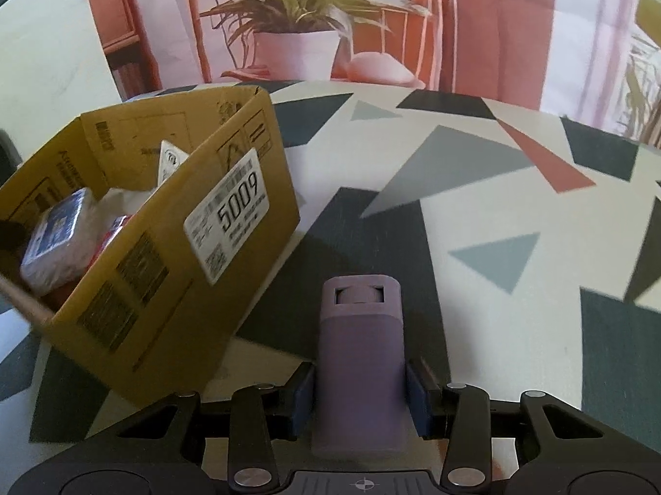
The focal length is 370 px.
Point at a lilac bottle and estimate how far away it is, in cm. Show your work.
Position in the image: (359, 374)
Edge pixels: (317, 366), (404, 366)
Span in pixels = 404 − 317 = 87 px
Real span ≈ 3.2 cm
Depth = focal length × real span / span in pixels = 370 × 3.2 / 87 = 13.6 cm
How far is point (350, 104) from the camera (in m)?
0.386
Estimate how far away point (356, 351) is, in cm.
13.1
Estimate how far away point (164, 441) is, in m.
0.062
